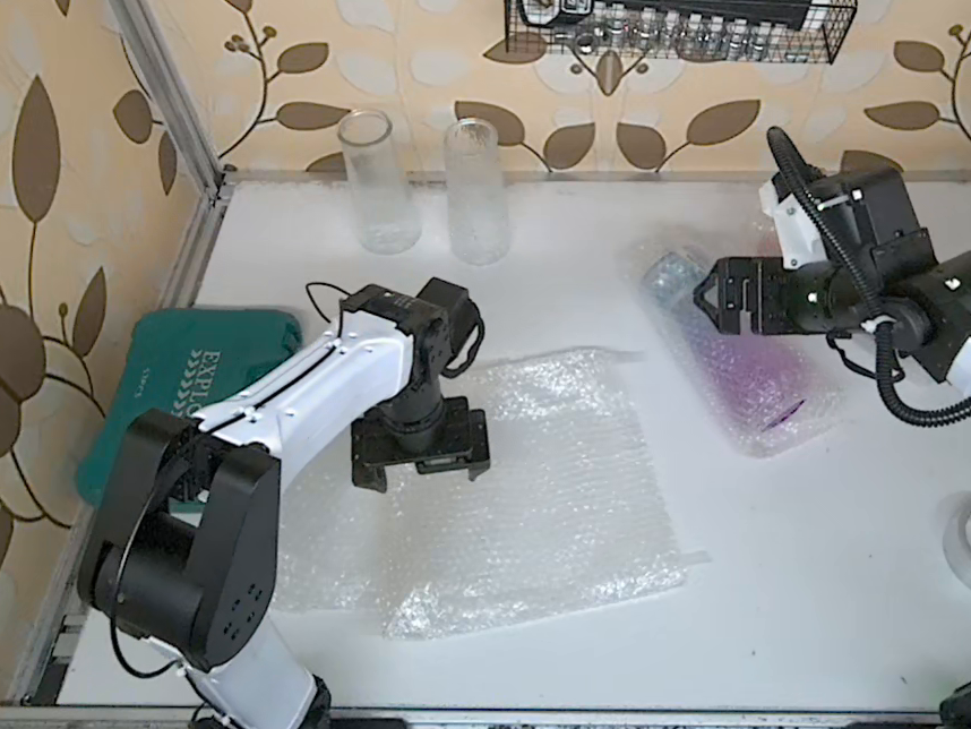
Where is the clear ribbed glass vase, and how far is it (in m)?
(481, 219), 1.092 m
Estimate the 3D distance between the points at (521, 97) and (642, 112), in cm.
17.2
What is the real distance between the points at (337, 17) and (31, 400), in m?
0.565
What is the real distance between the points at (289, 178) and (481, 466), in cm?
64.9
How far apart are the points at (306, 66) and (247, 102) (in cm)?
11.8
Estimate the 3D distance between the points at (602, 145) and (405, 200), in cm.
30.7
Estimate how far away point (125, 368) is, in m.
0.972
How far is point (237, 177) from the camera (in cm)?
126.2
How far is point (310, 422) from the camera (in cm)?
53.0
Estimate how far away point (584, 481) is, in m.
0.926
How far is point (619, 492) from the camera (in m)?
0.922
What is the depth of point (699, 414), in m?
0.975
